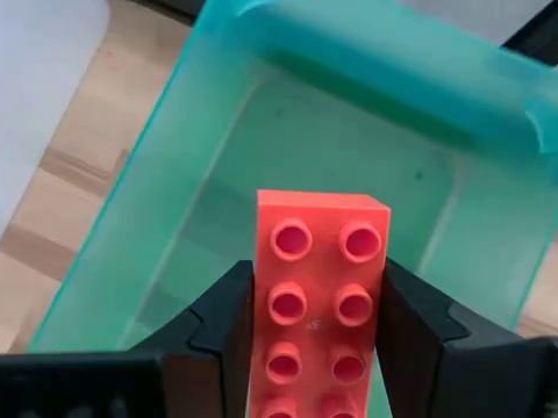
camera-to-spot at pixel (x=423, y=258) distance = 6.9 inches
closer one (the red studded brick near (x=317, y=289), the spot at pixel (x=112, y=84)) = the red studded brick near (x=317, y=289)
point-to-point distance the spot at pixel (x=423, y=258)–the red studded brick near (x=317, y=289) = 4.2 inches
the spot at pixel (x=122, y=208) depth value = 4.8 inches
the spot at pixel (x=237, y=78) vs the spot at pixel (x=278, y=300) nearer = the spot at pixel (x=278, y=300)
